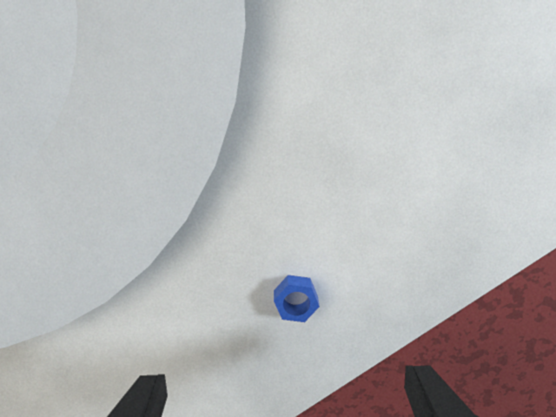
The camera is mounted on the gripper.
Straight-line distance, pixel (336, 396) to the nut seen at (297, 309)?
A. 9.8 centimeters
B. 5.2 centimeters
B
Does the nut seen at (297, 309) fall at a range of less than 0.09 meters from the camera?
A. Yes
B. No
B
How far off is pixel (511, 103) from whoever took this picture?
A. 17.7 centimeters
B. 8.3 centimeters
A
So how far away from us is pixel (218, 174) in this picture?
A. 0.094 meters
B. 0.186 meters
B
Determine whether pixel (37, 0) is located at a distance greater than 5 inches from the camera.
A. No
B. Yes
B
